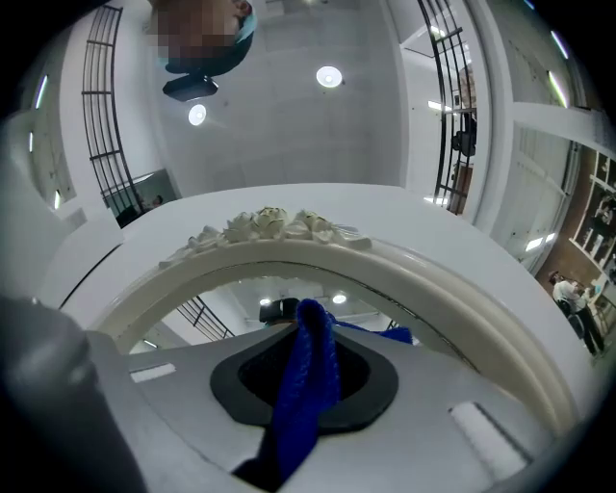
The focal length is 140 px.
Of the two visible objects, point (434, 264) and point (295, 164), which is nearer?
point (434, 264)

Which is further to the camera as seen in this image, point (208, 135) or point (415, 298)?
point (208, 135)

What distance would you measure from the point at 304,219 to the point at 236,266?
12.3cm

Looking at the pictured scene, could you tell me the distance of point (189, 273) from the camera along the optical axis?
0.180 m

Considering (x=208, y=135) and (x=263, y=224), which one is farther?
(x=208, y=135)

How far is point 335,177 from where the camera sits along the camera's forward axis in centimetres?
363.3

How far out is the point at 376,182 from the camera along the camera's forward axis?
11.931 ft

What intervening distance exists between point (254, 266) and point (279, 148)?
3936 millimetres

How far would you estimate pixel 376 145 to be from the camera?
9.777 ft

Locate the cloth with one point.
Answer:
[306,376]

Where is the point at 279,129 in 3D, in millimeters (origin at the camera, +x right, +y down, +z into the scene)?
(-647, -2862, 2849)

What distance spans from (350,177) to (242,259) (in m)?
4.147

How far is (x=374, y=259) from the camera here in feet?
0.432

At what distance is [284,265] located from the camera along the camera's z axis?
0.655ft

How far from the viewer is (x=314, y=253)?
0.565 ft

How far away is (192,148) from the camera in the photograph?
112.09 inches

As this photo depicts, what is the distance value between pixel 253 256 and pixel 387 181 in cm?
453.6

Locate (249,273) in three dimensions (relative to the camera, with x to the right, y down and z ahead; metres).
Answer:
(-0.088, 0.037, 0.214)
